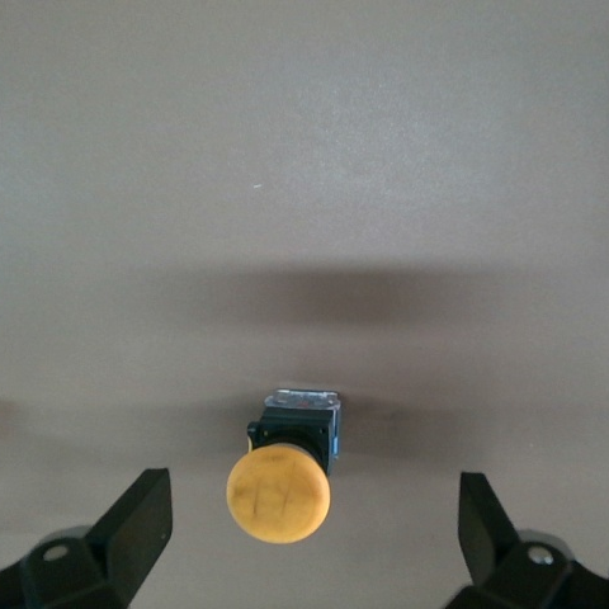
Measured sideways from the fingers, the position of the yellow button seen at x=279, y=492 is 1.5 centimeters left.
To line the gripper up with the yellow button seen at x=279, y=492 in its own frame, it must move 1.0 centimeters down.
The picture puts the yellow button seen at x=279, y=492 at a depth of 17.8 centimeters.
